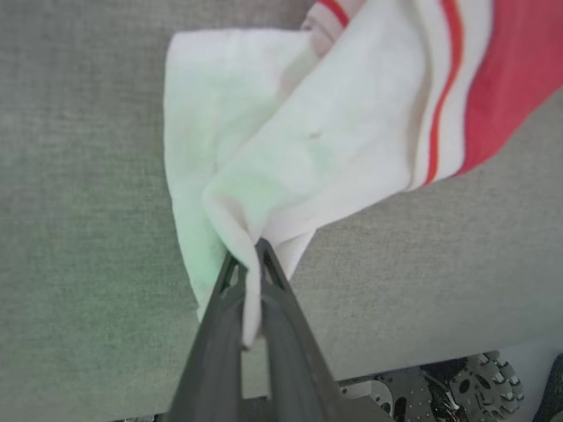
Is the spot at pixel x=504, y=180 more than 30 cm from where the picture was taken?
no
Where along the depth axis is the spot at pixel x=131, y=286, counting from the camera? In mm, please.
121
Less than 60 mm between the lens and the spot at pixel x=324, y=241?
no
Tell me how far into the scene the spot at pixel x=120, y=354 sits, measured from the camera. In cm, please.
13.1
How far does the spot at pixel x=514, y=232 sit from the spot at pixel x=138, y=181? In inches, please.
8.1
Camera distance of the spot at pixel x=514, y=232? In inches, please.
7.0
